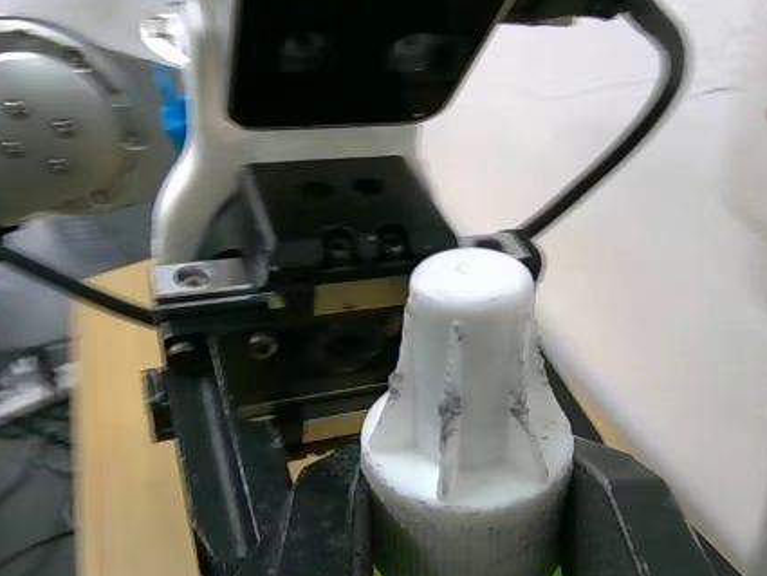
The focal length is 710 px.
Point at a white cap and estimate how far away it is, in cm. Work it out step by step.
Pixel: (466, 443)
Edge pixels: (368, 416), (573, 446)
Size in pixels = sqrt((573 - 368)^2 + (446 - 416)^2) = 207 px
True size ≈ 2.5 cm
Distance from the camera = focal length * true size / size in pixels = 710 * 2.5 / 207 = 8.6 cm
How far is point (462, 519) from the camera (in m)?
0.078
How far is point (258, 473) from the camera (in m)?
0.120
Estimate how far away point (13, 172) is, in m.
0.195
